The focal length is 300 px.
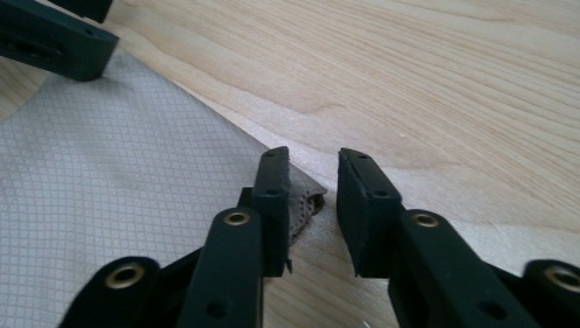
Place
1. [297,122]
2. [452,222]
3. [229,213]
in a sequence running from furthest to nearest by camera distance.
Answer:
[297,122]
[452,222]
[229,213]

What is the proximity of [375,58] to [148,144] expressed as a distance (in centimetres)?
11.3

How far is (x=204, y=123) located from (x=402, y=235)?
0.310ft

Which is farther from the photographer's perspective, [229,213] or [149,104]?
[149,104]

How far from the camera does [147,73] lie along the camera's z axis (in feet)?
0.470

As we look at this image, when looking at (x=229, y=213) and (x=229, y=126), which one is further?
(x=229, y=126)

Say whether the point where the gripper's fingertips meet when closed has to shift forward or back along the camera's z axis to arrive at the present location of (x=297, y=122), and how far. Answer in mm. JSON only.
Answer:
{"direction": "forward", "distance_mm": 19}

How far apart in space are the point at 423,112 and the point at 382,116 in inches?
0.72

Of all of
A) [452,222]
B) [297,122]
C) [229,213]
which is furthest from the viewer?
[297,122]

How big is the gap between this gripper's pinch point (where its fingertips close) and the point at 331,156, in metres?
0.017

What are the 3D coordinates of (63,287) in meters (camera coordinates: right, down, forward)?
(-0.073, 0.040, 0.096)

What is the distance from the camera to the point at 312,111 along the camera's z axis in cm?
13.4

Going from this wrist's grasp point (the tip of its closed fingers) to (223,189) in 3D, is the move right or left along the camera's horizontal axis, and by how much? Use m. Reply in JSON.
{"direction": "left", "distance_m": 0.032}

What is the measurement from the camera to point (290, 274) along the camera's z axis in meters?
0.103

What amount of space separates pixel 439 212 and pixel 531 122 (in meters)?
0.062

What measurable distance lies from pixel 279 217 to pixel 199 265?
0.92 inches

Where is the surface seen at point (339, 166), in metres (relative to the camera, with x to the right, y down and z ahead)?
(0.015, 0.001, 0.091)

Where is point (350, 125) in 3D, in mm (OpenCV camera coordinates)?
(27, -17, 130)

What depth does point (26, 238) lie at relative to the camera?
111mm

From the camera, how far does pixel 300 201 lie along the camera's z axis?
0.343 ft

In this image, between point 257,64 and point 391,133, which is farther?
point 257,64

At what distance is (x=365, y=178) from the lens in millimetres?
76

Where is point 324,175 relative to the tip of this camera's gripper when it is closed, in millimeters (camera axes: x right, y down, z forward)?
(5, -2, 7)

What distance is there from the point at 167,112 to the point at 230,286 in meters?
0.102

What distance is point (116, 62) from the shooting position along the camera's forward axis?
145mm

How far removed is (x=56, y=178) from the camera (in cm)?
12.1

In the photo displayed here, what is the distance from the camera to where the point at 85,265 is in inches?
3.66
